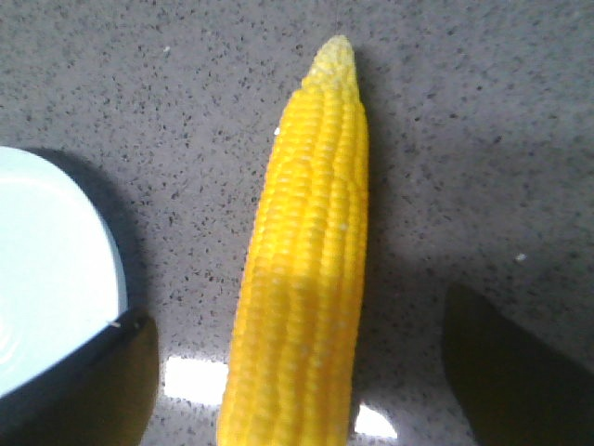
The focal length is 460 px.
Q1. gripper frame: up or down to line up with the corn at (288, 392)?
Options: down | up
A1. down

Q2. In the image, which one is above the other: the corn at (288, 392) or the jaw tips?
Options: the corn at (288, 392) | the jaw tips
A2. the jaw tips

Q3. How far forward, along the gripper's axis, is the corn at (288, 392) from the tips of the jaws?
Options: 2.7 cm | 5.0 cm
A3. 2.7 cm

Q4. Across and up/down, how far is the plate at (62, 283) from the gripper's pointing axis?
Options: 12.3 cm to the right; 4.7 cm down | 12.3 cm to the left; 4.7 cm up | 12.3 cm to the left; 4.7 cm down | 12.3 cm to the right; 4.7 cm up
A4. 12.3 cm to the left; 4.7 cm down

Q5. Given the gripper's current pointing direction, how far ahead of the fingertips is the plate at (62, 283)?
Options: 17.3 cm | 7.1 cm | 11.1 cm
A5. 11.1 cm

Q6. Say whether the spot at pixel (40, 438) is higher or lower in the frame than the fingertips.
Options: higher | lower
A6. lower

